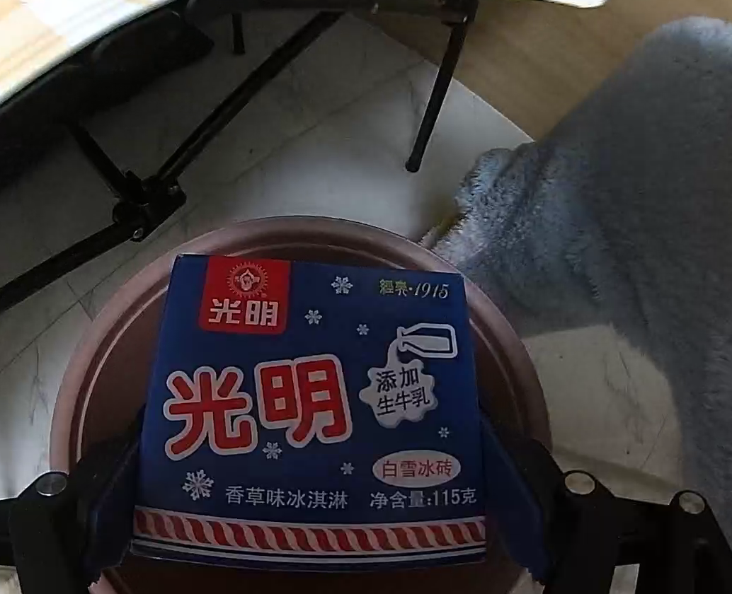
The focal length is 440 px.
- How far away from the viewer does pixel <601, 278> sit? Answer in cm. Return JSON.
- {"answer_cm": 24.1}
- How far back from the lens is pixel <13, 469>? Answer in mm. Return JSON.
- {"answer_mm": 412}
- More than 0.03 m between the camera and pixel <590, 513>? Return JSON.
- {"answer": true}
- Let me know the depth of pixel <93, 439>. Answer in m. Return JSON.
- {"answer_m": 0.188}
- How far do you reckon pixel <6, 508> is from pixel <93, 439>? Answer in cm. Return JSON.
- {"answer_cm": 15.2}
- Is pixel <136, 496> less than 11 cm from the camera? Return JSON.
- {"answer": true}
